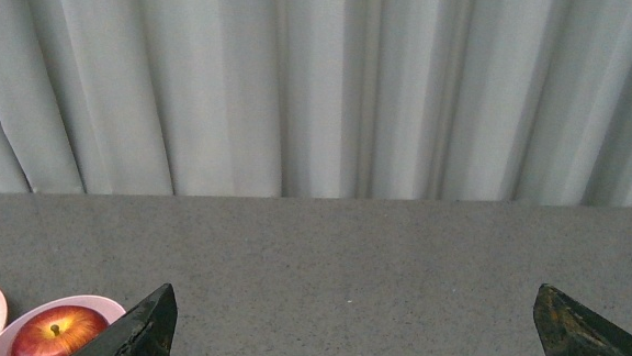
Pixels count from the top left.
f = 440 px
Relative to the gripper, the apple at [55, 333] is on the left.
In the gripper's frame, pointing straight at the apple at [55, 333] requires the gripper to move down.
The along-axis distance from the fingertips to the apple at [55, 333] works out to 175 mm.
